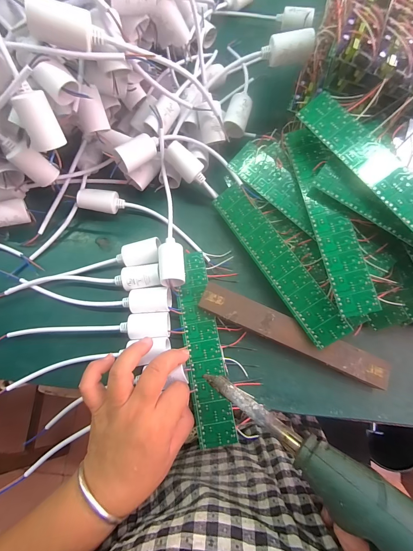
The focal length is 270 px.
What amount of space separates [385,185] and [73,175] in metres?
0.34

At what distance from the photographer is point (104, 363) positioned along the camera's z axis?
0.815ft

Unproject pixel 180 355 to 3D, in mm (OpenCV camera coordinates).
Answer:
(-25, 77, 263)

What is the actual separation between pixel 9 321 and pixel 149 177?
24.0cm

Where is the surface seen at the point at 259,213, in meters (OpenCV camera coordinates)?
(0.060, -0.070, 0.309)

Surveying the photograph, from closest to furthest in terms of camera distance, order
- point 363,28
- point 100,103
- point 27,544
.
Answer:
point 27,544, point 363,28, point 100,103

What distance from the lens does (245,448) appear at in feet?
1.04

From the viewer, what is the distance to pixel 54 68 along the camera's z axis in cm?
22.2

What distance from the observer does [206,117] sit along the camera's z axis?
0.32m

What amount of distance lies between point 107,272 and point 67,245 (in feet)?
0.21

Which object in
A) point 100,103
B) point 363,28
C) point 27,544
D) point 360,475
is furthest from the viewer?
point 100,103

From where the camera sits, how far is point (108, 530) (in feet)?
0.72

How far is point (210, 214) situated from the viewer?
13.91 inches

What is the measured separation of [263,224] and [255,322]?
0.11 m

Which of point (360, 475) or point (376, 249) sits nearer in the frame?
point (360, 475)

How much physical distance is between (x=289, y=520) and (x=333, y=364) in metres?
0.14

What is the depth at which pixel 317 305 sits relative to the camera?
11.03 inches

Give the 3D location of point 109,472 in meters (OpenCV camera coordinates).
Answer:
(-0.078, 0.158, 0.219)

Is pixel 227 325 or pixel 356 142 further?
pixel 227 325

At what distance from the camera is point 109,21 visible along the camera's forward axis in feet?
0.73

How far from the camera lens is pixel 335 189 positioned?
0.27m

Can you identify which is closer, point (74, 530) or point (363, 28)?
point (74, 530)

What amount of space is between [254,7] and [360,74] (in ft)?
0.97
